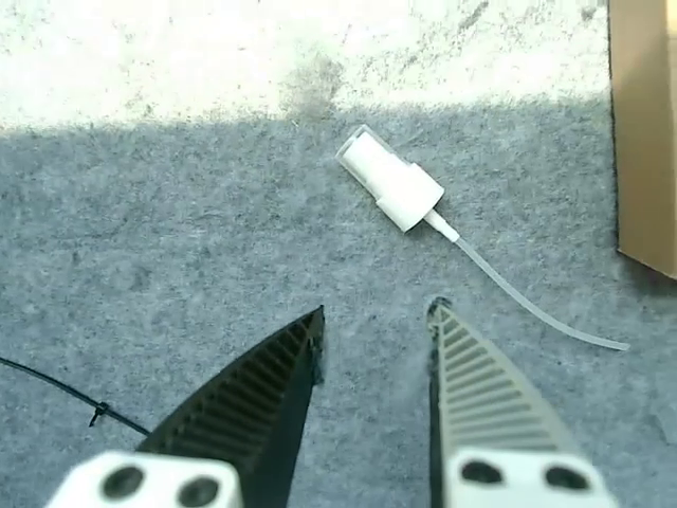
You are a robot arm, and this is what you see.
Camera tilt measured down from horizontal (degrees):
74
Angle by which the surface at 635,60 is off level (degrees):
80
